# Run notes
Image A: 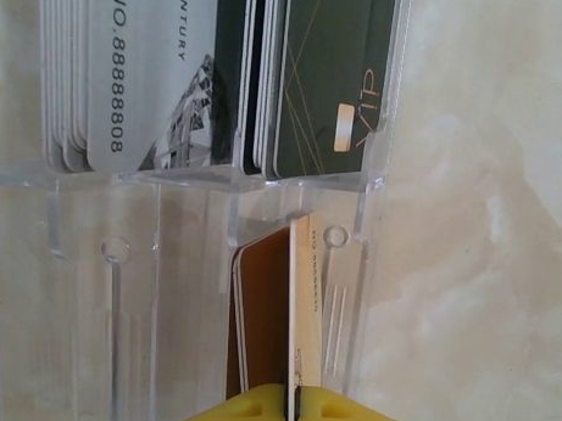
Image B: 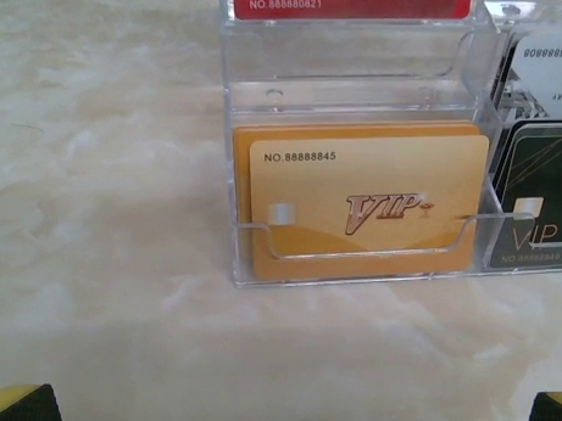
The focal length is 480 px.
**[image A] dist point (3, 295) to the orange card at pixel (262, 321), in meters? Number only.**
0.128

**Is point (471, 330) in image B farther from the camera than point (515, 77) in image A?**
Yes

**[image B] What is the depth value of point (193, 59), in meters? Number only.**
0.293

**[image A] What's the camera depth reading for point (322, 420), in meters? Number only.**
0.074

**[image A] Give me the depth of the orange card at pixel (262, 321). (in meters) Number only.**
0.092

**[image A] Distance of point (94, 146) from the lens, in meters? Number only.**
0.076

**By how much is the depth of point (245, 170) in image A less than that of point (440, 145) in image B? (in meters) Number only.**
0.074

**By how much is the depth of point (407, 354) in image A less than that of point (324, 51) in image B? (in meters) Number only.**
0.048

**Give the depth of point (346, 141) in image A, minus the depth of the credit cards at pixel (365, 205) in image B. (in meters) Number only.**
-0.059

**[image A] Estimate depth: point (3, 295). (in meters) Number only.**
0.174

